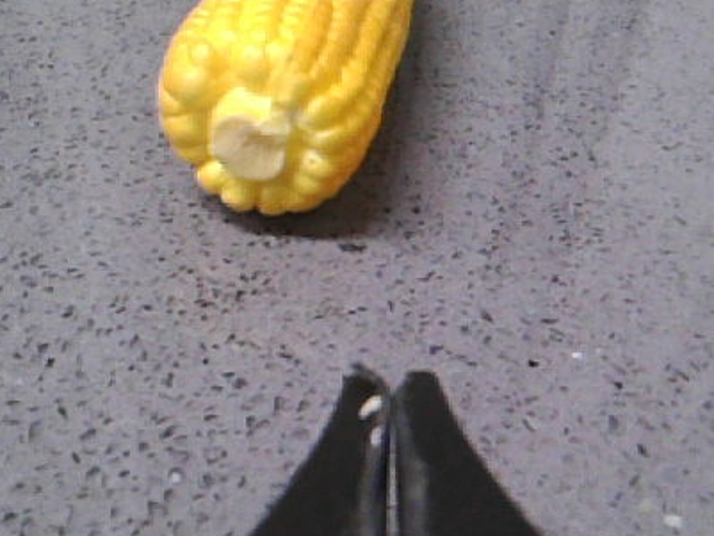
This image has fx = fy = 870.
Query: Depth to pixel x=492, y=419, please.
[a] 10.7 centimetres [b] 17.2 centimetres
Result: b
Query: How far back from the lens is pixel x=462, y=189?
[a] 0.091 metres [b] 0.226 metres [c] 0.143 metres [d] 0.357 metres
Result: b
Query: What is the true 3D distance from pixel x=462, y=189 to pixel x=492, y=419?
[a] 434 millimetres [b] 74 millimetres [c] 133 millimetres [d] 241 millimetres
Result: b
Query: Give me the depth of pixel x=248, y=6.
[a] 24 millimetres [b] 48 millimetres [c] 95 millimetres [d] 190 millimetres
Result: d
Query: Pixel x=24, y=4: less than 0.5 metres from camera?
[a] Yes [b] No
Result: a
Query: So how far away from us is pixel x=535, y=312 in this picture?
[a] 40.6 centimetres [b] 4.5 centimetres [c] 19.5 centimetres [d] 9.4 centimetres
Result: c
